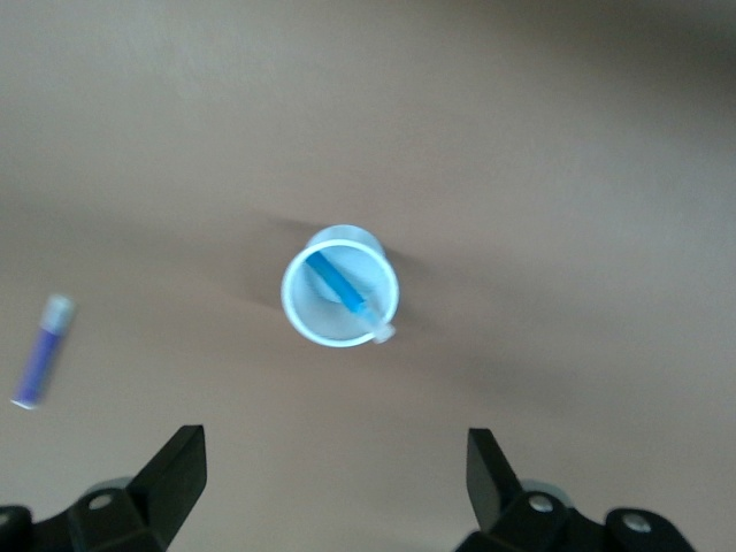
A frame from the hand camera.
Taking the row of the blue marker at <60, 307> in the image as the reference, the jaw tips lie below it.
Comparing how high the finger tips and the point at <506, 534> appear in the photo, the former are higher.
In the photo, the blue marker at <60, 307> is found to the left of the gripper.
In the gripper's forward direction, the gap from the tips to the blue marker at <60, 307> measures 28.2 cm.
